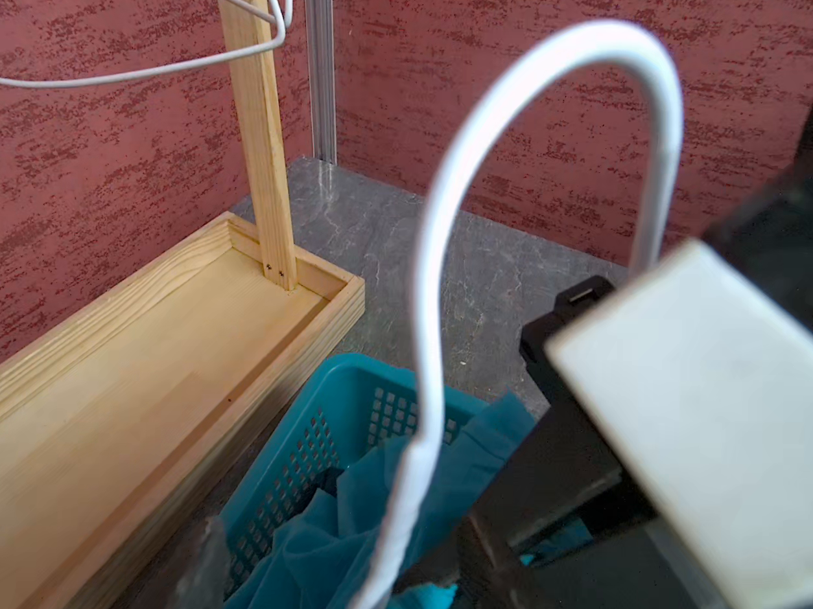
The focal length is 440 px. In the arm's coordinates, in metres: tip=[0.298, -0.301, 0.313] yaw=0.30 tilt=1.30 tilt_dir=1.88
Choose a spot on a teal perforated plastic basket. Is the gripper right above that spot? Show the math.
Teal perforated plastic basket: at (354, 407)
Where the gripper would land: below the image
Gap right in the image ≈ 0.006 m
Gap up in the image ≈ 0.185 m
Image right, in the arm's axes = (cos(yaw), sin(yaw)) = (cos(0.30), sin(0.30)) = (0.955, 0.296)
Image up, in the arm's axes = (-sin(yaw), cos(yaw)) = (-0.296, 0.955)
Move = gap right × image right + gap up × image up = 0.006 × (0.955, 0.296) + 0.185 × (-0.296, 0.955) = (-0.049, 0.178) m
Goal = tip + move = (0.298, -0.301) + (-0.049, 0.178) = (0.249, -0.123) m
Distance to move = √((-0.049)² + 0.178²) = 0.185 m
Lined up (within 0.02 m)? 0.185 ≥ 0.02, so no
